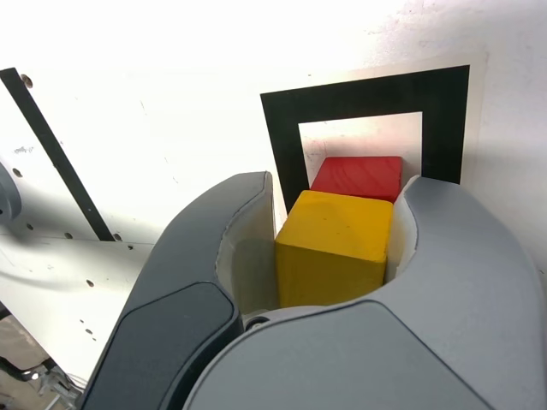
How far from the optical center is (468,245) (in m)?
0.075

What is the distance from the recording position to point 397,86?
0.506 ft

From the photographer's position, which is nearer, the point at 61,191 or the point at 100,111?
the point at 100,111

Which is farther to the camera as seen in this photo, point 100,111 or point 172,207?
point 172,207

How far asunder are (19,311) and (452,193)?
0.584 m

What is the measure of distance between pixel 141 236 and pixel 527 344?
27.2 centimetres

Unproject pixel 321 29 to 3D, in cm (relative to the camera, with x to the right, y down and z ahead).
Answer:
(2.2, -8.0, 15.1)

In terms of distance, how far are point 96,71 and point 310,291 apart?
18.5cm

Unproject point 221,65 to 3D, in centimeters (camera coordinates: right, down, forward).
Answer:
(-2.8, -7.4, 17.6)

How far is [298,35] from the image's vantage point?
0.511 feet

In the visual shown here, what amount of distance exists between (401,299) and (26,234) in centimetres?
39.7

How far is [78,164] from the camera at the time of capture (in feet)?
0.839

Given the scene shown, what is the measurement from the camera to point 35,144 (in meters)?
0.259

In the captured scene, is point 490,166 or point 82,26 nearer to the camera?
point 490,166

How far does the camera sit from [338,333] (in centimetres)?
5.8

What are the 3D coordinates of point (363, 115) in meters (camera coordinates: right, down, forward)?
(0.045, -0.044, 0.167)

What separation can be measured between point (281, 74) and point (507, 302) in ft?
0.465

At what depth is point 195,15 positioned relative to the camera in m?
0.166

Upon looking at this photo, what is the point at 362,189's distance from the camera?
0.487 ft

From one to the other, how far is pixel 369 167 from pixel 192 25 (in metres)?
0.115

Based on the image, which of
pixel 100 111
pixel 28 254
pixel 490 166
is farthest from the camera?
pixel 28 254

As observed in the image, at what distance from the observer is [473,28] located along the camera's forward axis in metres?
0.134

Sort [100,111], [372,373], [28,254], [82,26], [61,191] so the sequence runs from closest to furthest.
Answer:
[372,373] → [82,26] → [100,111] → [61,191] → [28,254]
